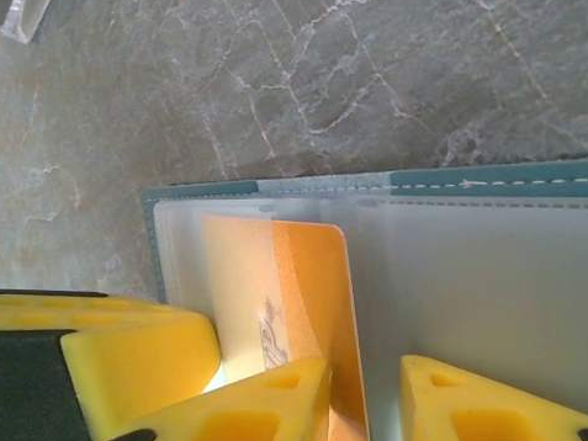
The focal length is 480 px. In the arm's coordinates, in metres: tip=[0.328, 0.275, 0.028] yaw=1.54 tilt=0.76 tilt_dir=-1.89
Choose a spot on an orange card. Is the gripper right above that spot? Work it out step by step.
Orange card: pixel (303, 287)
Spot straight below the gripper: (376, 370)
Error right in the picture ≈ -0.018 m
Error up in the picture ≈ 0.013 m
Picture right, in the arm's axes = (cos(yaw), sin(yaw)) = (cos(1.54), sin(1.54)) = (0.031, 1.000)
Picture up, in the arm's axes = (-sin(yaw), cos(yaw)) = (-1.000, 0.031)
Move = error right · picture right + error up · picture up = -0.018 · (0.031, 1.000) + 0.013 · (-1.000, 0.031) = (-0.014, -0.018) m
New position = tip + move = (0.328, 0.275) + (-0.014, -0.018) = (0.314, 0.257) m
Length of the move = √((-0.014)² + (-0.018)²) = 0.023 m
Lined up (within 0.02 m)? 0.023 ≥ 0.02, so no
